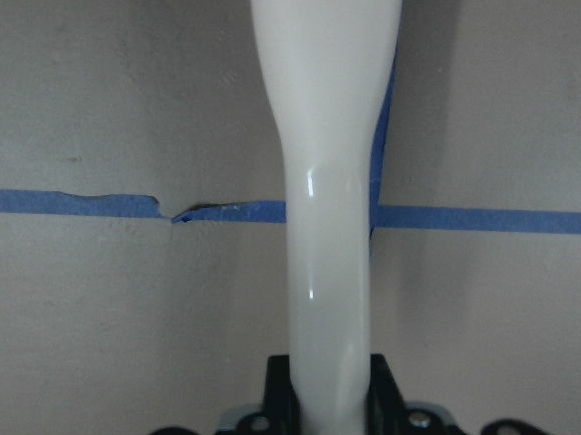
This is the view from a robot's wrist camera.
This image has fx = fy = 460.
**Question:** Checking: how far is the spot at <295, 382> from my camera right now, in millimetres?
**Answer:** 135 mm from the camera.

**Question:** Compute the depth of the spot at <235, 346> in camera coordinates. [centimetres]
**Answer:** I'd say 21.5 cm.

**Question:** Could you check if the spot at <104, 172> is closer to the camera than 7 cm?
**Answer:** No

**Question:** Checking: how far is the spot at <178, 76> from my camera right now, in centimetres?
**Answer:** 16.8 cm, roughly.

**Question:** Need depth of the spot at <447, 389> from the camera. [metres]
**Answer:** Depth: 0.228 m.

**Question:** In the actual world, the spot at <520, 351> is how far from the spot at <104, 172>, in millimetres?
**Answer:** 204 mm or so.

